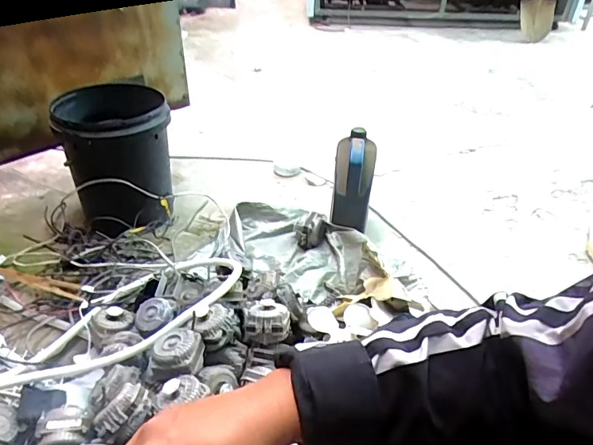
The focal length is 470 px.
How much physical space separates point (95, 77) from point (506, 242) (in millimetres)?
1332

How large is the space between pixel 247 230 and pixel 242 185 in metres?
0.347

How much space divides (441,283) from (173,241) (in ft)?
2.368

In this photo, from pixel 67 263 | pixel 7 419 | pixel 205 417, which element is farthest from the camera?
pixel 67 263

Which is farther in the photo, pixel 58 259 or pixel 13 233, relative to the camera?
pixel 13 233

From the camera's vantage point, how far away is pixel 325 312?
98.0 cm

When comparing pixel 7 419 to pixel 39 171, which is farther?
pixel 39 171

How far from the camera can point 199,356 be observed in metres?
0.850

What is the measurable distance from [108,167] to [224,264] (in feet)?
1.374

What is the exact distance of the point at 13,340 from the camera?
1.006m

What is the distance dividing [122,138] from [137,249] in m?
0.285

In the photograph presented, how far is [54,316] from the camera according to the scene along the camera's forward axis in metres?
1.034

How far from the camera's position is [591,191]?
1.513 m

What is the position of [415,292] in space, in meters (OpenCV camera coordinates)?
(0.294, 0.173, 1.146)

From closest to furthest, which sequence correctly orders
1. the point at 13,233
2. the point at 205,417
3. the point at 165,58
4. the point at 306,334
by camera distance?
1. the point at 205,417
2. the point at 306,334
3. the point at 13,233
4. the point at 165,58

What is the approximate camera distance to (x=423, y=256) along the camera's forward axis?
124.4 cm

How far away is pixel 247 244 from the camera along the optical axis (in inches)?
49.35

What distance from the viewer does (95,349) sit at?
0.958 meters

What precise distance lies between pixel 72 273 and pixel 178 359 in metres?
0.509

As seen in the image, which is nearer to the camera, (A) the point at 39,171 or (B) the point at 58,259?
(B) the point at 58,259

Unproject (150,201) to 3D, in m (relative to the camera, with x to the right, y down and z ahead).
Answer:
(-0.412, -0.058, 1.309)

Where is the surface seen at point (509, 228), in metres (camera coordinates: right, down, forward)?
(0.646, 0.019, 1.414)

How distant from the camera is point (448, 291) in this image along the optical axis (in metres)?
1.166
